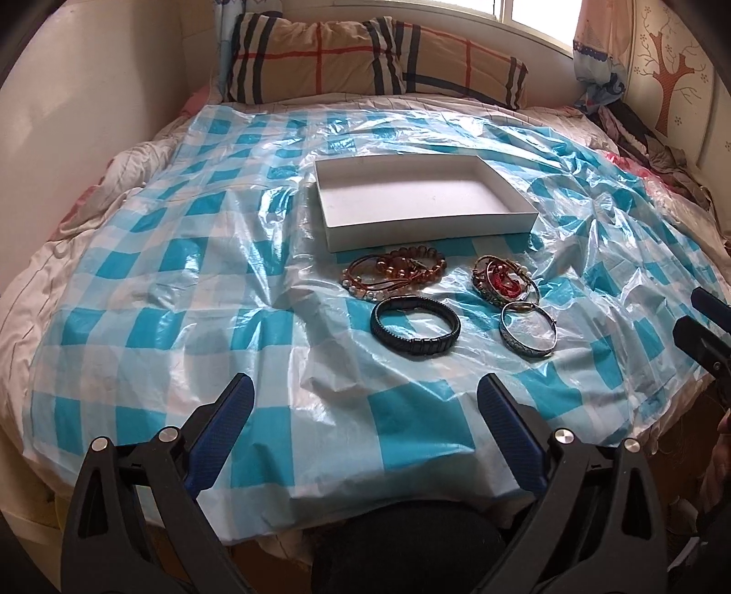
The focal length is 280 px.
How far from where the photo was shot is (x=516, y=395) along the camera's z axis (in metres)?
0.17

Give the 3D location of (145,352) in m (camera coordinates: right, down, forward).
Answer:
(-0.194, 0.049, 0.192)

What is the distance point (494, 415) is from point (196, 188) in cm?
51.5

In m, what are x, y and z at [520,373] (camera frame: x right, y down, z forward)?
(0.124, 0.060, 0.192)

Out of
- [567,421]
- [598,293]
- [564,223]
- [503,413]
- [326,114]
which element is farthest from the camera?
[326,114]

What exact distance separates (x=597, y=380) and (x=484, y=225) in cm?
22.8

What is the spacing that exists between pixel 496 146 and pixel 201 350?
745 mm

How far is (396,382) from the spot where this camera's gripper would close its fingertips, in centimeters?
6.1

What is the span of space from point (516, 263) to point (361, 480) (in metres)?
0.30

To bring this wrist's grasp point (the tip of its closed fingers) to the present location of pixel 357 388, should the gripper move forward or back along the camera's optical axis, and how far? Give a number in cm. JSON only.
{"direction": "forward", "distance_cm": 5.6}

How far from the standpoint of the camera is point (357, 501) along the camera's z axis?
0.470 ft

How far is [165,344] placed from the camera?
20.5 cm

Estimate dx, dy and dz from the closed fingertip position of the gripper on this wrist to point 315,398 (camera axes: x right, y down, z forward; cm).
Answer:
(-3.4, 3.7, 5.9)

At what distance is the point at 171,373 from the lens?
19.0cm

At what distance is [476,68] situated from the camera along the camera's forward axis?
2.501 ft

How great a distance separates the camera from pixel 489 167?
16.18 inches

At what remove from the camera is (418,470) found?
5.73 inches

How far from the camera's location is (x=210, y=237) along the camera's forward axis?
311 millimetres

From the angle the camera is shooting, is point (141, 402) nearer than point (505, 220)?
Yes

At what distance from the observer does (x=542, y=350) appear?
0.683 ft

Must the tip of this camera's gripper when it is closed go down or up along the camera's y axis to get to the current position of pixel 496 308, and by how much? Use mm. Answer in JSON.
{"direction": "up", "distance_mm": 23}

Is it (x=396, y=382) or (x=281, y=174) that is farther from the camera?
(x=281, y=174)

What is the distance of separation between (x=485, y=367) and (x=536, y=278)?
179 millimetres

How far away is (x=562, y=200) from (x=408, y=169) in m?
0.29

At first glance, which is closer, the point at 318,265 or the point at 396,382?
the point at 396,382

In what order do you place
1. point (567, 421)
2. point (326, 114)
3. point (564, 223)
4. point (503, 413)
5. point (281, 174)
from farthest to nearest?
point (326, 114)
point (281, 174)
point (564, 223)
point (567, 421)
point (503, 413)

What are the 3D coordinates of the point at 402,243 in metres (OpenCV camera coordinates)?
(0.046, -0.064, 0.323)
